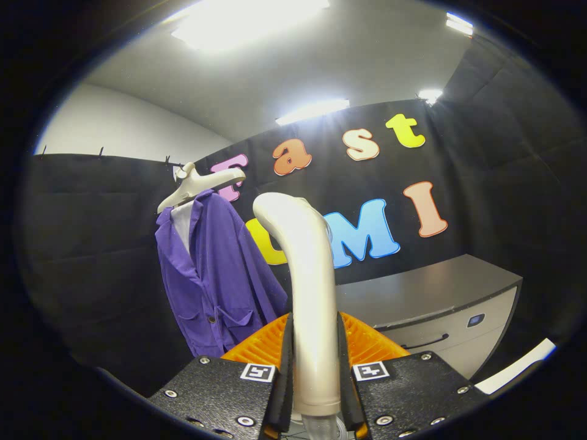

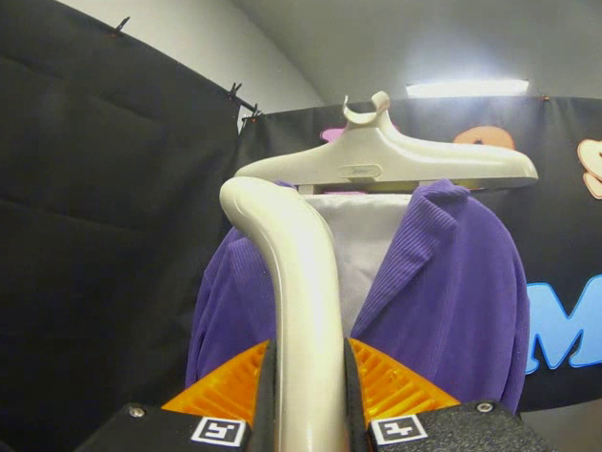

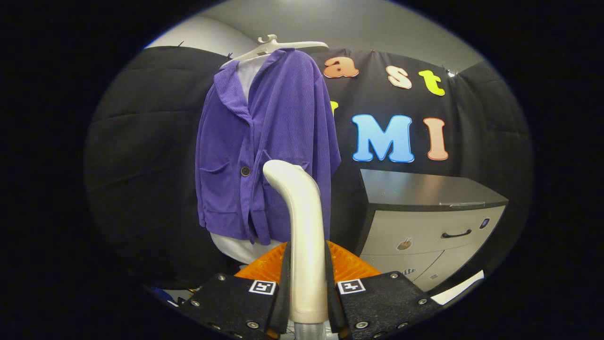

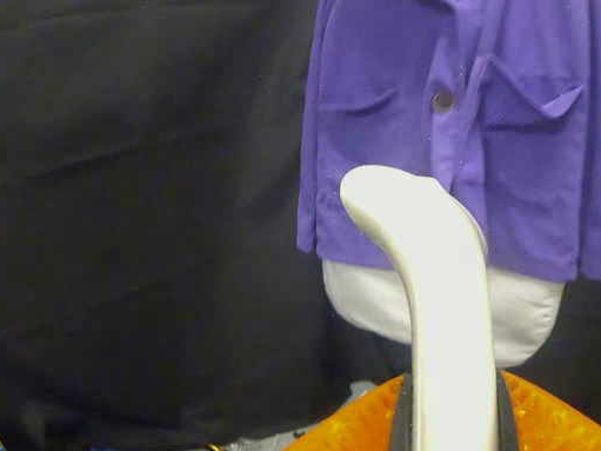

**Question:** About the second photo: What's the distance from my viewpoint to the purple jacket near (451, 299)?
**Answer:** 23.4 centimetres.

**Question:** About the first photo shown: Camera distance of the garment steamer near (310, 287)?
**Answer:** 12.2 centimetres.

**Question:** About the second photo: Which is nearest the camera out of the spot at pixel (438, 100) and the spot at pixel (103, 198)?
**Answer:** The spot at pixel (103, 198).

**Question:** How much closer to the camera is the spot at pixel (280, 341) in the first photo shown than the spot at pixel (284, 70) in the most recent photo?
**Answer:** 88.9 centimetres.

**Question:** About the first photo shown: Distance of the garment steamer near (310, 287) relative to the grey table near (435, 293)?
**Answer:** 43.8 centimetres.

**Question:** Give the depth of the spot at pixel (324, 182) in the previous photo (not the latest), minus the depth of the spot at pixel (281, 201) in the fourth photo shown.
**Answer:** -75.4 centimetres.

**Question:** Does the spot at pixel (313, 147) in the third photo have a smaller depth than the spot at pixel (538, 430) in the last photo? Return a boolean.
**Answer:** False

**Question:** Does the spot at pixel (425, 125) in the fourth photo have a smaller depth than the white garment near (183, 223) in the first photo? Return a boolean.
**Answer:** True

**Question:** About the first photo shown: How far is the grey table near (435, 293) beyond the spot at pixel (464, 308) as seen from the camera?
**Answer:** 10.0 centimetres.

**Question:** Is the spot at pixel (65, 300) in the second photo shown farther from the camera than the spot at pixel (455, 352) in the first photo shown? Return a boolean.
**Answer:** True

